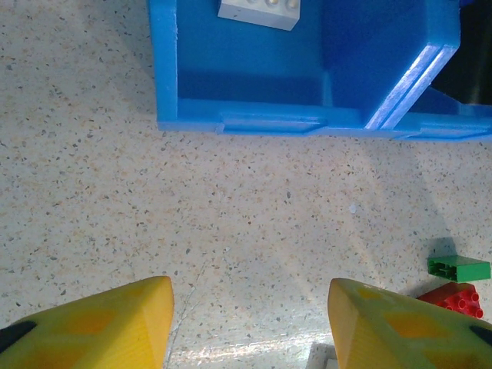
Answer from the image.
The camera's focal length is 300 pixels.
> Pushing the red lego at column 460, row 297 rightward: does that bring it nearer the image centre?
no
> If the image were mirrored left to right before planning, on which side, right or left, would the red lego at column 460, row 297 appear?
left
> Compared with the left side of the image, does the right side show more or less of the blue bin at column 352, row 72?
more
